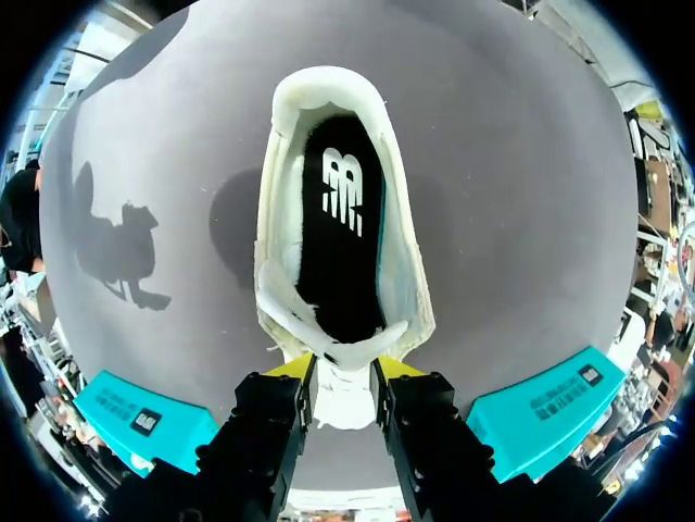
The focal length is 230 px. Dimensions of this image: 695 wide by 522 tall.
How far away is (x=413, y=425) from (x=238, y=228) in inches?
7.88

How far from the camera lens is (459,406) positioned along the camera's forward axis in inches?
10.30

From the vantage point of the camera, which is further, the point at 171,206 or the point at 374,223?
the point at 171,206

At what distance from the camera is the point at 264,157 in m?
0.177

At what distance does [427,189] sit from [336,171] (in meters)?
0.091

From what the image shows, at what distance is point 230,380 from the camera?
0.241 m

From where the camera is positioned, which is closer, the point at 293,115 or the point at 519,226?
the point at 293,115

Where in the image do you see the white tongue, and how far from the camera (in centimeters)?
[345, 397], 16.4 centimeters

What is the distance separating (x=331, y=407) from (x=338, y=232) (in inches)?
5.81

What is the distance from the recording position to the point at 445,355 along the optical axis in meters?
0.233

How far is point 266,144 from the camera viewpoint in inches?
6.86

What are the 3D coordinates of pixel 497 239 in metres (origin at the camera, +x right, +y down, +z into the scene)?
(0.158, -0.028, 0.200)

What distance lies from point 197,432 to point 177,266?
0.243 meters

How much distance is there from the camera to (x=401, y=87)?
161 mm

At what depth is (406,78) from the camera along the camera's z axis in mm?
158

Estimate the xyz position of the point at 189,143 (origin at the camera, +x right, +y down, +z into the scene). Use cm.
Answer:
(-15.8, -12.5, 16.8)

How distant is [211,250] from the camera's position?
0.198 metres

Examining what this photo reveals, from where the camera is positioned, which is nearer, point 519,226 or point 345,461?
point 519,226
